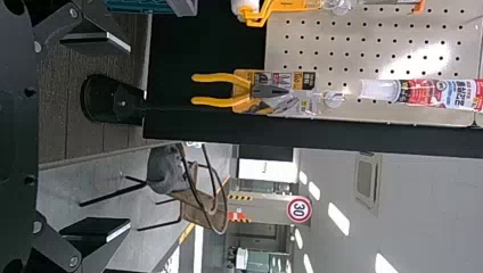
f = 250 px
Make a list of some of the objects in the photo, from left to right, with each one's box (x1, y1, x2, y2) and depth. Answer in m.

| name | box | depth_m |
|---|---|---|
| brown chair | [80, 144, 228, 233] | 1.310 |
| yellow handled pliers | [191, 73, 289, 108] | 0.394 |
| metal pegboard | [265, 0, 483, 126] | 0.467 |
| round speed limit sign | [287, 197, 312, 223] | 5.520 |

